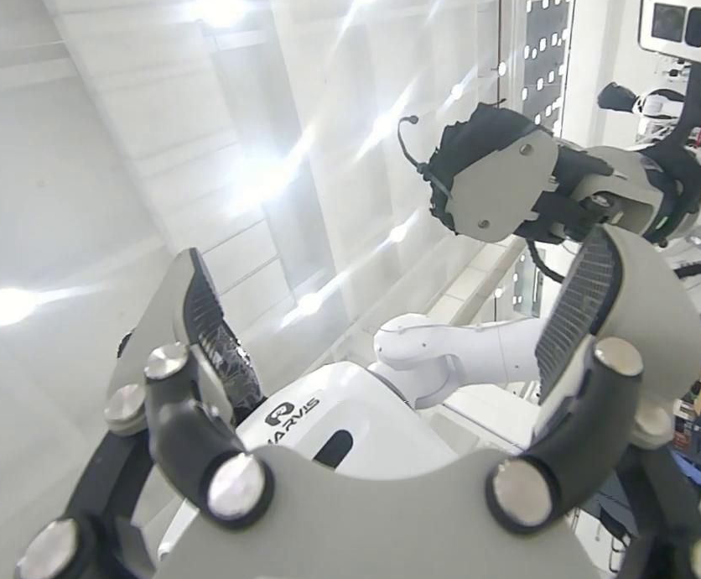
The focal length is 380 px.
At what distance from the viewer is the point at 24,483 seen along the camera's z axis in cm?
292.7

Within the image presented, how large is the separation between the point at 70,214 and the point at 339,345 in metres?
2.949

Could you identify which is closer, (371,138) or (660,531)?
(660,531)

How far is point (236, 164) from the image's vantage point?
2916 millimetres

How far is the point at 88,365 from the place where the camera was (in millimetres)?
2987

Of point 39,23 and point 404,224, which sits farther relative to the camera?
point 404,224

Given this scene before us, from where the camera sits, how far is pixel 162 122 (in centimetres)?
241.8

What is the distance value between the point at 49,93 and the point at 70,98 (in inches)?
3.87

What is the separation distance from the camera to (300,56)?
297.9 cm

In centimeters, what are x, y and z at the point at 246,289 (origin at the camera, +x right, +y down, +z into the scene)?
(-90.8, -4.2, 345.9)

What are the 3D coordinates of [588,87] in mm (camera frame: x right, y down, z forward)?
(3526, -2974, 4783)

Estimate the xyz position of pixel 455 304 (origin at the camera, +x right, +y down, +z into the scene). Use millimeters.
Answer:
(1706, 184, 5975)

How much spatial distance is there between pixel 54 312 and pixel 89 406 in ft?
2.620

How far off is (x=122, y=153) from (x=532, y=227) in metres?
2.817

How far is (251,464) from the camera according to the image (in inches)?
2.80

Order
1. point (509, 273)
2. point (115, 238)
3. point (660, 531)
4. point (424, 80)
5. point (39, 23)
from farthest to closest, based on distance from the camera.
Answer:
point (509, 273) → point (424, 80) → point (115, 238) → point (39, 23) → point (660, 531)

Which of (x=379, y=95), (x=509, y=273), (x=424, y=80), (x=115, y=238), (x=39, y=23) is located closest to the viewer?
(x=39, y=23)

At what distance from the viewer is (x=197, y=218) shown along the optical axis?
9.441 ft

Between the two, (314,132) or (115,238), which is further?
(314,132)

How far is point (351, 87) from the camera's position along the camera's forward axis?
3.593 metres

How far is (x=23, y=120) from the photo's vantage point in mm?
2195

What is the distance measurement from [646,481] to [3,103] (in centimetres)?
303.2

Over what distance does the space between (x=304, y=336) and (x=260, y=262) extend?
1128 mm
